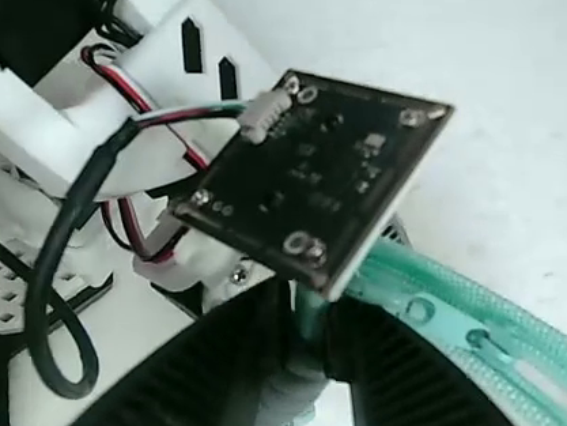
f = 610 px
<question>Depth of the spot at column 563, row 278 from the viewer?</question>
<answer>39.3 centimeters.</answer>
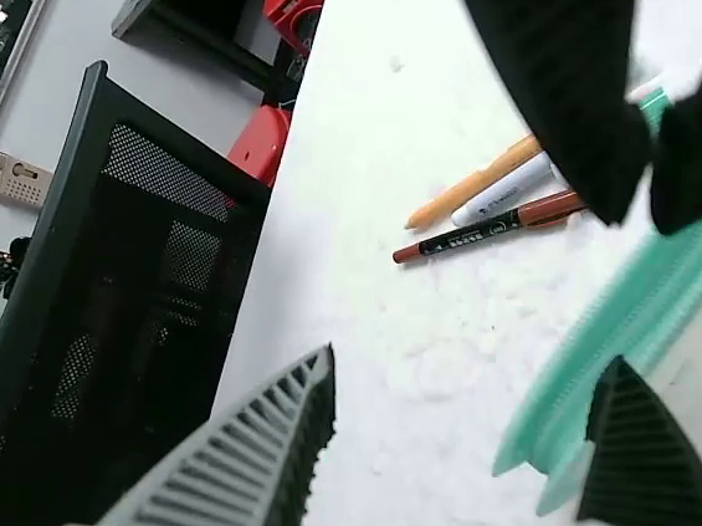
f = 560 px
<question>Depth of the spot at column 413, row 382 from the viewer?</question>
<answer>34.1 centimeters.</answer>
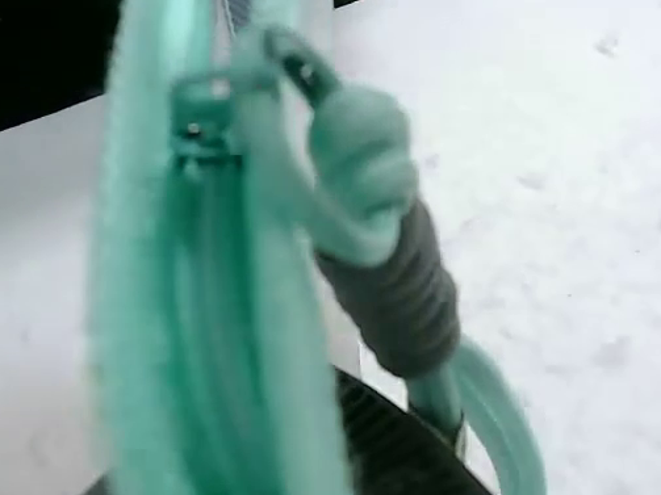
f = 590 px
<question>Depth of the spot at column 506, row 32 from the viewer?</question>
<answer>44.2 centimeters.</answer>
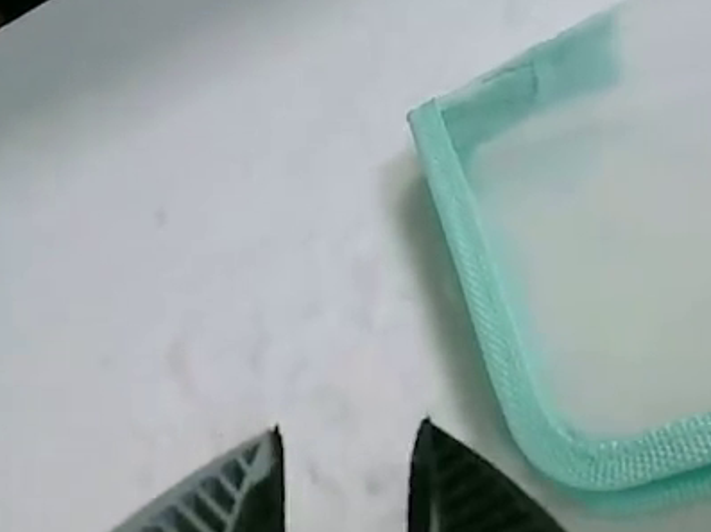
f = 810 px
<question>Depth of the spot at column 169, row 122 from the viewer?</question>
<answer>31.4 centimeters.</answer>
